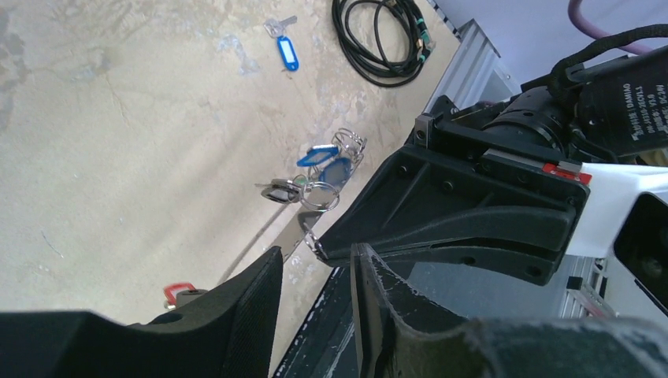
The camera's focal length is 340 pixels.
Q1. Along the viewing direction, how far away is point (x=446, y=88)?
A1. Roughly 60.2 centimeters.

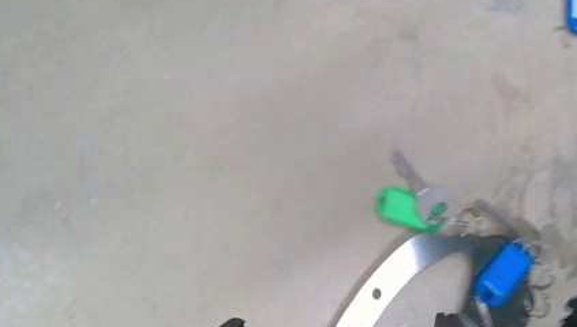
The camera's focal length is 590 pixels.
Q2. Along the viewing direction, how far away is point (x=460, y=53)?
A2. Roughly 37.8 centimeters.

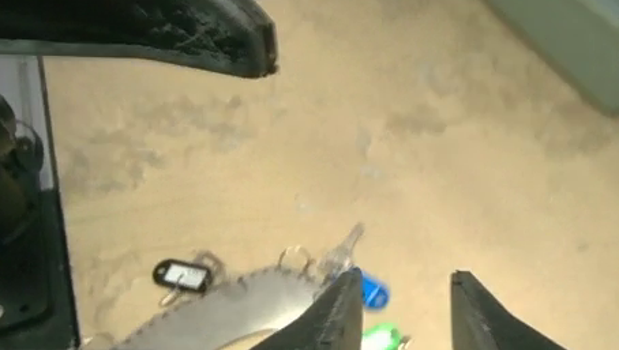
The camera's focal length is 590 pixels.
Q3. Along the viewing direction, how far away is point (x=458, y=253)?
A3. Roughly 45.9 centimeters.

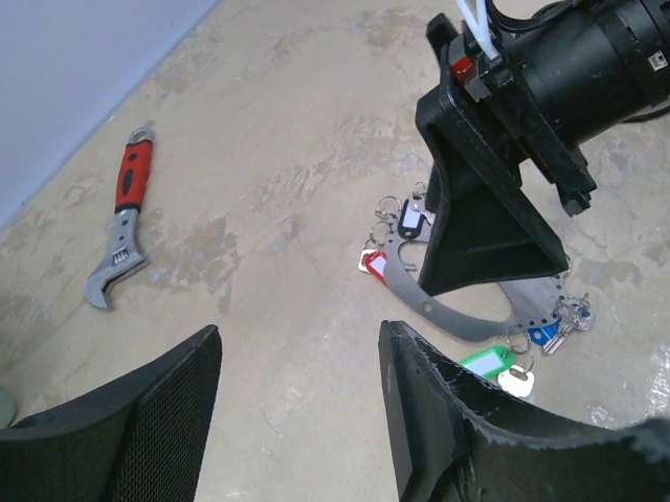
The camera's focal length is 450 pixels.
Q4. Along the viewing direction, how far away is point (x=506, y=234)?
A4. Roughly 21.2 centimeters.

